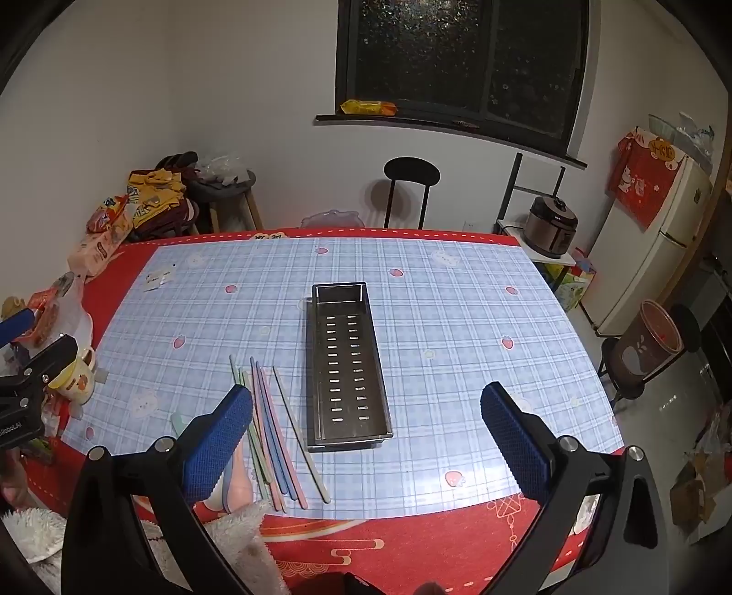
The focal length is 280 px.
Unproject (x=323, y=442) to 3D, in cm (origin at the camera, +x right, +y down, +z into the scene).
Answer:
(-5.0, 16.7, 31.1)

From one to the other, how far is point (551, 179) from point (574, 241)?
0.59 meters

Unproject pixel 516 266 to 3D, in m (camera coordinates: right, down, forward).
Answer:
(0.390, -0.097, 0.644)

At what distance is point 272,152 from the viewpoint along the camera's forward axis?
1171 millimetres

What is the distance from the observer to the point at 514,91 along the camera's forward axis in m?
1.04

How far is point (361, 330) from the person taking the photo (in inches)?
19.18

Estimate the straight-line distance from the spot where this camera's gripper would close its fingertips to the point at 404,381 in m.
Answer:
0.31

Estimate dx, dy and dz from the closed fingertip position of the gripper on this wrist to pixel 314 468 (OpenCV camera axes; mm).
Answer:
(-65, 177, 189)

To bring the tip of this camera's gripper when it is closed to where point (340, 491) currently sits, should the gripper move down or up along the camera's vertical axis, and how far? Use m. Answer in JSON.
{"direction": "down", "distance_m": 0.201}

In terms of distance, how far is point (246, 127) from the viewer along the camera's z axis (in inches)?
41.92

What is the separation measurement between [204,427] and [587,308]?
2.18 metres

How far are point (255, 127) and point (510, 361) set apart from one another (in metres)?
1.37

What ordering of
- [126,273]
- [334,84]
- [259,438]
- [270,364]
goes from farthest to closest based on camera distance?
[334,84] > [126,273] > [270,364] > [259,438]

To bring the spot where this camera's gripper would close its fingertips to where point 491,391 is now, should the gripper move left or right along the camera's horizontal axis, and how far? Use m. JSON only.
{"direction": "right", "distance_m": 0.047}

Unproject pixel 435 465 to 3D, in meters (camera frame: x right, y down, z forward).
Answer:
(0.097, 0.217, 0.327)

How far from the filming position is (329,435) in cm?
35.4

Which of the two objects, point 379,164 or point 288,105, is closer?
point 288,105

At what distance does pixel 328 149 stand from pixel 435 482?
4.391 feet

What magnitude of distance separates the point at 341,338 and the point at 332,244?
0.28m

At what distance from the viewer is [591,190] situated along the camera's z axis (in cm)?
129.4

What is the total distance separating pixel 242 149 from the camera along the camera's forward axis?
113.7 centimetres

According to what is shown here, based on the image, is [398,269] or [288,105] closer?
[398,269]

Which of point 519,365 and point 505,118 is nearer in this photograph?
point 519,365

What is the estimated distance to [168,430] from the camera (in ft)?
1.07

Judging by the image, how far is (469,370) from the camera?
0.43m

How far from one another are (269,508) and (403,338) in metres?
0.34

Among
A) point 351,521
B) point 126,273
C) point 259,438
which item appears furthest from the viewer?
point 126,273
